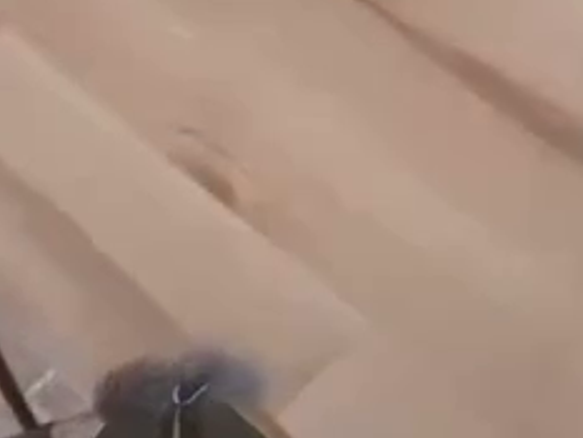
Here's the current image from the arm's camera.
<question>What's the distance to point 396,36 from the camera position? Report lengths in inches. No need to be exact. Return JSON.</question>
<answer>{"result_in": 13}</answer>
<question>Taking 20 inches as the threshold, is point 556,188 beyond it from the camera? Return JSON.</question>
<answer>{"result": false}</answer>
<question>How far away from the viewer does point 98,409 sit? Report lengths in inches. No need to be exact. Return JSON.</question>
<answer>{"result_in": 11}</answer>
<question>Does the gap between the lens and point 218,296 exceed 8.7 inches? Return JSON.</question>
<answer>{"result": true}</answer>
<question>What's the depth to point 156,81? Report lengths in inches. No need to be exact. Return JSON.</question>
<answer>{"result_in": 13}</answer>
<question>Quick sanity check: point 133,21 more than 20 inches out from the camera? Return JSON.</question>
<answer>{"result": false}</answer>
